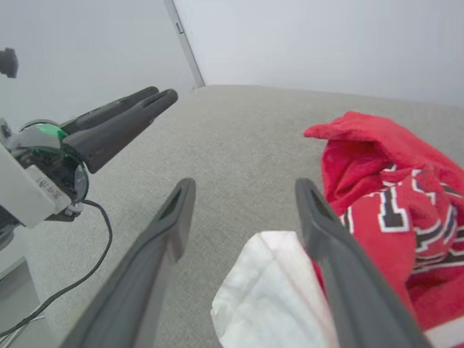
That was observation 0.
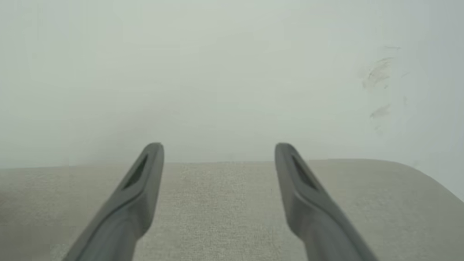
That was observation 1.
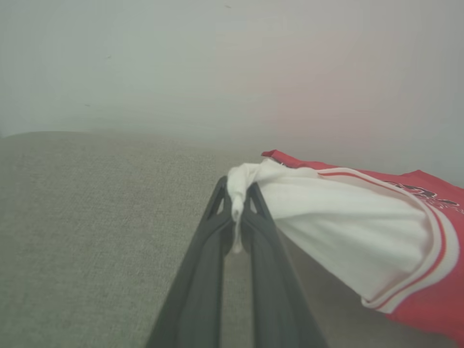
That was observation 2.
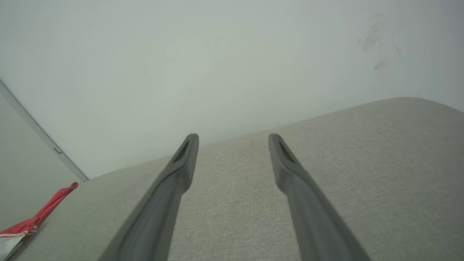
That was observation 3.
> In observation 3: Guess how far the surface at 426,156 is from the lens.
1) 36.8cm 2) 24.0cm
2) 24.0cm
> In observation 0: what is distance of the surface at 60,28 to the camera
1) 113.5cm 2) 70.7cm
2) 70.7cm
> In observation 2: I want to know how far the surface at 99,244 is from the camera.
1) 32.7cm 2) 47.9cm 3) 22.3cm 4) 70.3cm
3) 22.3cm
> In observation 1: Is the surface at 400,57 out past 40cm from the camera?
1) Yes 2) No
1) Yes
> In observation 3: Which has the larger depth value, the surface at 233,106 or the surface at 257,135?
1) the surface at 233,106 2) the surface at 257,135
1) the surface at 233,106
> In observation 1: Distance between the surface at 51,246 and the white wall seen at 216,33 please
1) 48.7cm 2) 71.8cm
1) 48.7cm
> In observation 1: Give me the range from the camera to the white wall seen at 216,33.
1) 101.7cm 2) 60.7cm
2) 60.7cm
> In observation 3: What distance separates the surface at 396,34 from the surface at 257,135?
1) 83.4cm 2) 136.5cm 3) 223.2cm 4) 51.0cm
4) 51.0cm
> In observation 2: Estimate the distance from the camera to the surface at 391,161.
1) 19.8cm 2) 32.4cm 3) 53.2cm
3) 53.2cm
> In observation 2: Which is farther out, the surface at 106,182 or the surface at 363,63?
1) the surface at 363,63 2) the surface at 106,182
1) the surface at 363,63
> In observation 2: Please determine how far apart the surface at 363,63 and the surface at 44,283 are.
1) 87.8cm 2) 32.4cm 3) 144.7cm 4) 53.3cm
4) 53.3cm
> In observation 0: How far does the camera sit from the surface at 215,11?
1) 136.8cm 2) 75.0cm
2) 75.0cm
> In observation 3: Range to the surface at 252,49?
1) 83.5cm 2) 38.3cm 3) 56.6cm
3) 56.6cm
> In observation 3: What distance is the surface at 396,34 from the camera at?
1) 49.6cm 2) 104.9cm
1) 49.6cm
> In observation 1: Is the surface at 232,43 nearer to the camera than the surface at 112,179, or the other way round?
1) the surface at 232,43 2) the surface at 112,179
2) the surface at 112,179
